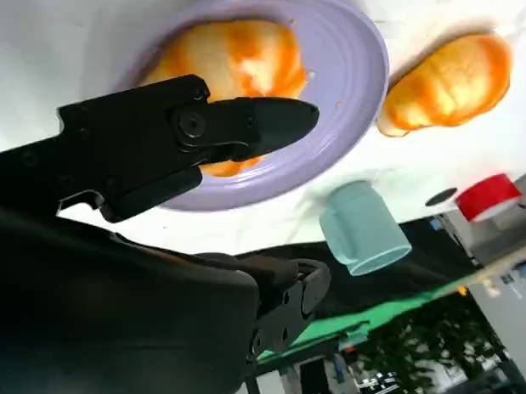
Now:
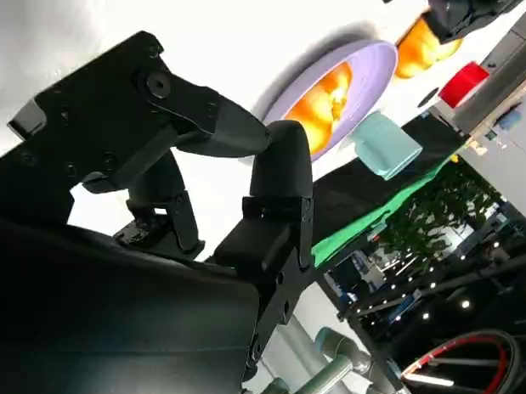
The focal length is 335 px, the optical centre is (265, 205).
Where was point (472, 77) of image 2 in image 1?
[499, 192]
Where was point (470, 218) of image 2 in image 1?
[465, 363]
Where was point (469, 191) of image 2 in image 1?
[471, 332]
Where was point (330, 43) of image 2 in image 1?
out of view
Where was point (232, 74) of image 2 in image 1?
out of view
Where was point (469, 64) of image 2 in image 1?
[499, 175]
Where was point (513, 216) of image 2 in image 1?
[514, 378]
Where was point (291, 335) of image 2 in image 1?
out of view
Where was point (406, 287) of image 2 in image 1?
out of view
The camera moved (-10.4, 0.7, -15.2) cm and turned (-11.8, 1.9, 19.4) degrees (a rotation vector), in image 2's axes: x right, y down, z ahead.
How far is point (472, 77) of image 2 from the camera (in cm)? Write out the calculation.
In image 1: (499, 192)
Lens distortion: small
Without the rotation = (499, 192) rotated by (11.8, -1.9, -19.4) degrees = (465, 45)
Parallax in y = 45 - 77 = -32 px
Pixels from centre = 45 - 205 = -160 px
Depth = (focal length × move down - pixels from centre × move ahead) / parallax = (335 × 0.7 - (-160) × (-15.2)) / (-32) = (234.5 - 2432) / (-32) = -2197.5 / (-32) = 68.7 cm
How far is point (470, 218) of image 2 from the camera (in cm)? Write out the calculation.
In image 1: (465, 363)
Lens distortion: small
Without the rotation = (465, 363) rotated by (11.8, -1.9, -19.4) degrees = (468, 218)
Parallax in x = 468 - 470 = -2 px, too small to triangulate
Estimated depth ≈ 438.5 cm
